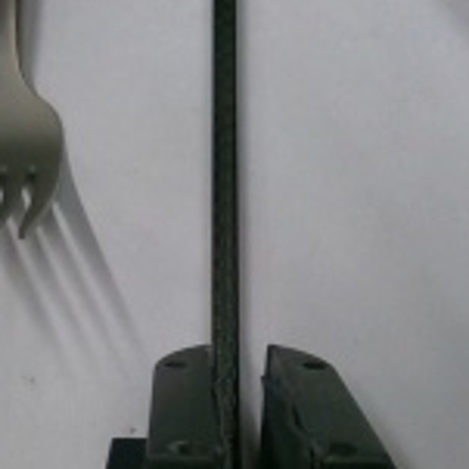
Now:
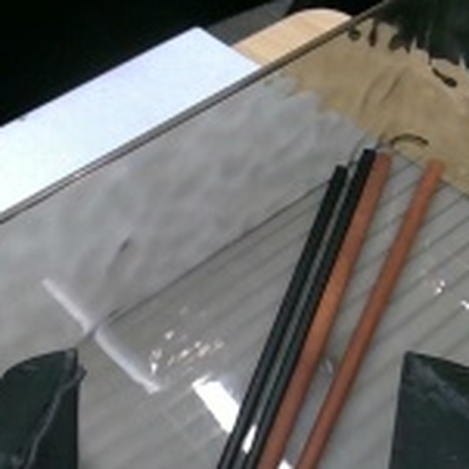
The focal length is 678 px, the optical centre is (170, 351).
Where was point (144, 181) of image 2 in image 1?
out of view
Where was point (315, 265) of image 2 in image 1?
out of view
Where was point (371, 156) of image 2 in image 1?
out of view
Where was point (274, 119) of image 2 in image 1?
out of view
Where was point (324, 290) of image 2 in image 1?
out of view
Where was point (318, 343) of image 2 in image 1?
out of view
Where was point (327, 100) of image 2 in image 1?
out of view
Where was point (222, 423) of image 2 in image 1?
out of view
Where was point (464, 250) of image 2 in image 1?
out of view
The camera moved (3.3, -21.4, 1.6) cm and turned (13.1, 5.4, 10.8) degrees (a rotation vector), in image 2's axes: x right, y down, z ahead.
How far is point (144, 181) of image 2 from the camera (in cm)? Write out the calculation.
Same point in image 1: out of view, so can't triangulate
Depth by eye: about 24.6 cm
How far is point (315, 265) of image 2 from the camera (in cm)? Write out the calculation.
Same point in image 1: out of view, so can't triangulate
Depth by eye: about 28.3 cm
